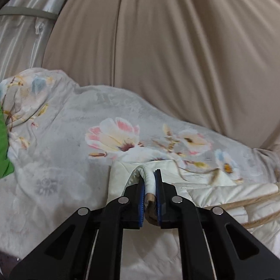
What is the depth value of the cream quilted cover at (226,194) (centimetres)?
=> The camera is 15.1cm from the cream quilted cover at (226,194).
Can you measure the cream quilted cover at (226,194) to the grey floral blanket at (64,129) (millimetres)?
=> Looks like 466mm.
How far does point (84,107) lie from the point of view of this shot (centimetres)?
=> 47.8cm, roughly.
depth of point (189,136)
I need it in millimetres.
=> Roughly 544mm from the viewpoint.
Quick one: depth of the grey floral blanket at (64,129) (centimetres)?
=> It's about 39.6cm away.
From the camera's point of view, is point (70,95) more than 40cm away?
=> Yes
